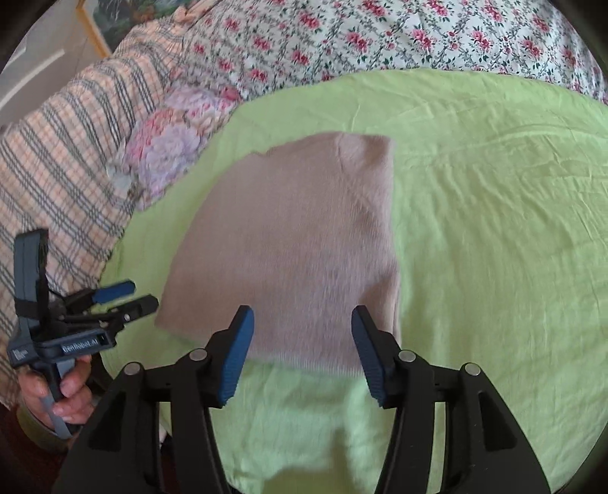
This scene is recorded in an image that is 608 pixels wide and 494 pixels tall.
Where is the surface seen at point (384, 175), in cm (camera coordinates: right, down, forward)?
(7.9, -7.3, 20.5)

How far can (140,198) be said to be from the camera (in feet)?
1.700

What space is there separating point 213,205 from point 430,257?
8.99 inches

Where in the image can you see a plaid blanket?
(57, 160)

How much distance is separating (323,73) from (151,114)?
20.06 inches

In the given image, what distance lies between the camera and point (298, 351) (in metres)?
0.150

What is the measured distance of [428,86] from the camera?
1.034ft

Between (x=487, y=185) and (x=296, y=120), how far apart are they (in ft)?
1.224

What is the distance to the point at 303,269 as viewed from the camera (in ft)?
0.576

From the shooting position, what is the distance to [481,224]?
17.8 cm

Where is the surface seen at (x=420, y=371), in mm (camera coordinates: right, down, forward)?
(40, 40, 64)

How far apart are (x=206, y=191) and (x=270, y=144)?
15.4cm

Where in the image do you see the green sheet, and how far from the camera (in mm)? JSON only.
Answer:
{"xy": [494, 227], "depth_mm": 168}

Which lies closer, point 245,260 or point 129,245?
point 245,260

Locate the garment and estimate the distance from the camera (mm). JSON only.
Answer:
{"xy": [296, 236], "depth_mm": 189}

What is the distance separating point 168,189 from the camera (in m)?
0.508

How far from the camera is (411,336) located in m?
0.155

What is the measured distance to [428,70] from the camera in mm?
319

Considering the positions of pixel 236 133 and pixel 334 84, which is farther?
pixel 236 133

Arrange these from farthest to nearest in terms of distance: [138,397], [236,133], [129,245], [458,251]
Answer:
[236,133] > [129,245] > [458,251] > [138,397]
